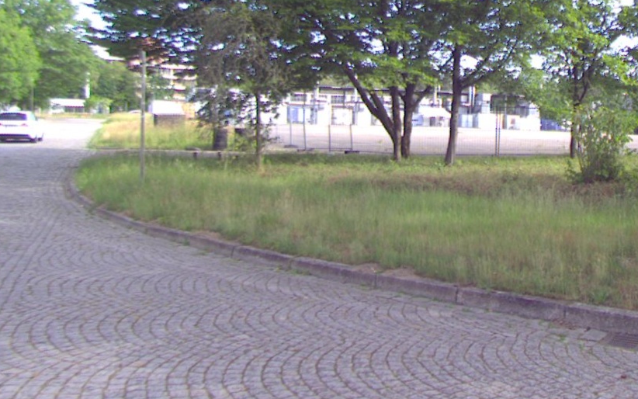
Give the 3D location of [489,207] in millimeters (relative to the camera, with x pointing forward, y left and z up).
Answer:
(10699, -2402, -119)

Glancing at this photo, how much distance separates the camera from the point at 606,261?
22.5ft

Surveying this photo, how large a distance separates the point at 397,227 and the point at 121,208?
16.6 ft

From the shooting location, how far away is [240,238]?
30.8 feet

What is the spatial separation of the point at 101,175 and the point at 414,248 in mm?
9027

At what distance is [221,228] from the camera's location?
9.84m

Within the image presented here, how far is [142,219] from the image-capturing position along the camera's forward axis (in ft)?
37.5

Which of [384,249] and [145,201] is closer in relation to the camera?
[384,249]

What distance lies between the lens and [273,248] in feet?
29.1

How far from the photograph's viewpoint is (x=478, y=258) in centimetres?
743

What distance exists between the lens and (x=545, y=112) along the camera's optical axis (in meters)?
20.8

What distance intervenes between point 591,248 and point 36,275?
5.20m

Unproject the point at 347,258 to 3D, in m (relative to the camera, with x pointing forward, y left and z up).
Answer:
(8.11, -0.31, -0.58)

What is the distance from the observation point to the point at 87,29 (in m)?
21.8

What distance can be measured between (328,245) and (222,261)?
1.14m

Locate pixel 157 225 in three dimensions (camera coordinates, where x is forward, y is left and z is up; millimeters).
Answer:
(10780, 2107, -312)

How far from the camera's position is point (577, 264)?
714 cm

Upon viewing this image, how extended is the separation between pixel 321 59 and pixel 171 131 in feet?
55.0

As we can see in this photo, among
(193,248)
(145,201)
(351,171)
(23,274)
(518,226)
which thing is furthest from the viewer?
(351,171)

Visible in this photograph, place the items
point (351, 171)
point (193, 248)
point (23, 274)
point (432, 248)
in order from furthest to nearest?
point (351, 171), point (193, 248), point (432, 248), point (23, 274)

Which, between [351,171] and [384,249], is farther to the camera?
[351,171]

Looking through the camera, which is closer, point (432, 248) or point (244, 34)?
point (432, 248)

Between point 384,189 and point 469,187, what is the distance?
1.93m
